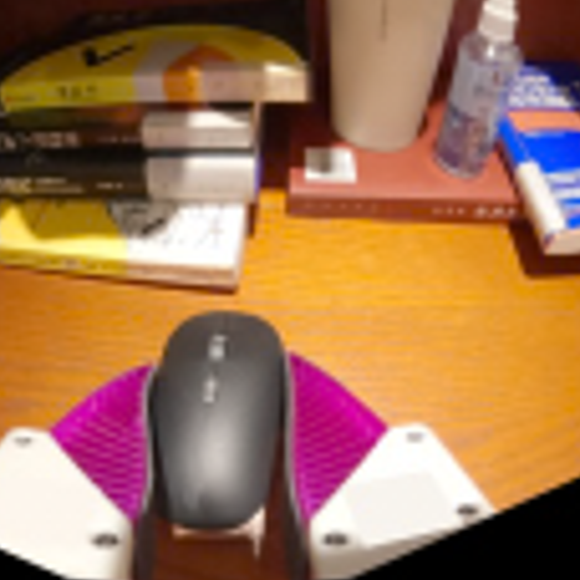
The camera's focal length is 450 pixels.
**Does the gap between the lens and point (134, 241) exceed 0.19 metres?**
yes

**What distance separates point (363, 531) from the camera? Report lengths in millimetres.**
Roughly 77 millimetres from the viewpoint.

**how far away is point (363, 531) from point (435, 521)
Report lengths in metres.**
It's about 0.015 metres.

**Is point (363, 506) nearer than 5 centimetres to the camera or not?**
no

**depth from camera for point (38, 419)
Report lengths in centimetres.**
Depth: 19.6 centimetres.

